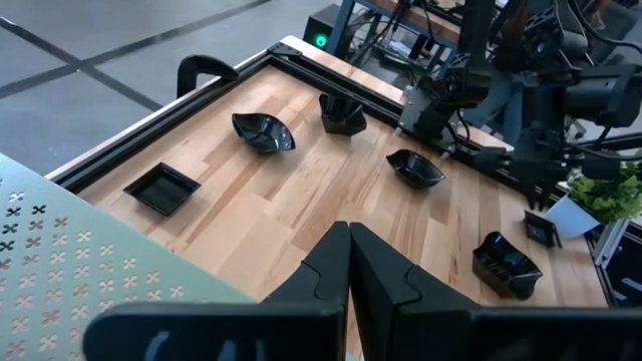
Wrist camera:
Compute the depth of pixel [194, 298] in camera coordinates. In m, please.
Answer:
In camera coordinates, pixel [194, 298] has a depth of 0.182m.
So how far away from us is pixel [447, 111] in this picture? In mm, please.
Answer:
Pixel [447, 111] lies at roughly 634mm from the camera.
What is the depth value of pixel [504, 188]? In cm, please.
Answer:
From the viewpoint of this photo, pixel [504, 188] is 65.7cm away.
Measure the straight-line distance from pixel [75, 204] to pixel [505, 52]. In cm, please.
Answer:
The estimated distance from pixel [505, 52] to pixel [75, 204] is 60.6cm.
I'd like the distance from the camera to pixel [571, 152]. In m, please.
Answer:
The z-distance from the camera to pixel [571, 152] is 0.464m.
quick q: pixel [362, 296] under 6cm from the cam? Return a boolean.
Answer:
false
